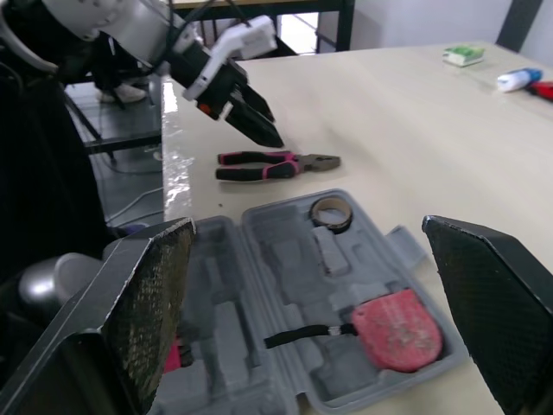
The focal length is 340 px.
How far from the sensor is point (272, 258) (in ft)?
0.993

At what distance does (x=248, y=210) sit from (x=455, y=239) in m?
0.266

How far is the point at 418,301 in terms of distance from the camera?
266 mm

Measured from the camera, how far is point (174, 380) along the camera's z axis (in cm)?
22.2

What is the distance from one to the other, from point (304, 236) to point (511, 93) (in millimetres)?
558

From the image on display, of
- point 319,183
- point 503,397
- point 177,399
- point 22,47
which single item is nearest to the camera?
point 503,397

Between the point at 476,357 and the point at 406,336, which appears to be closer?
the point at 476,357

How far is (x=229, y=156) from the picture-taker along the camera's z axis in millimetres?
428

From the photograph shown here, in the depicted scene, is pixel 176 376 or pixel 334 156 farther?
pixel 334 156

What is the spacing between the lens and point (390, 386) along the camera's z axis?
223 millimetres

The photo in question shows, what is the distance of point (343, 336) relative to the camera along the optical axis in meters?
0.249

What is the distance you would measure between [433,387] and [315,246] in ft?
0.476

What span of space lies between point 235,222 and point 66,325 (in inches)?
11.73

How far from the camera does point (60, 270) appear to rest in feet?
1.071

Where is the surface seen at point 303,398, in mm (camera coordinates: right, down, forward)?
(19, 126, 221)

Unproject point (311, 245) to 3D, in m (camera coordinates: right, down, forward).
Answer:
(0.034, 0.036, 0.321)

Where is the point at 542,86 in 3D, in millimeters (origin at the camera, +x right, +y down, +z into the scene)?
(475, -213, 588)

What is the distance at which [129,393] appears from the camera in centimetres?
6.0

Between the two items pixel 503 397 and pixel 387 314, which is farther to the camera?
pixel 387 314

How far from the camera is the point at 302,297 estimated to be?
27.1 centimetres

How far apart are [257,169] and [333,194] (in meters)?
0.097

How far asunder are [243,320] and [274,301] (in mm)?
29

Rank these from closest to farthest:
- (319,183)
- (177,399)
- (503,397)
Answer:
(503,397)
(177,399)
(319,183)
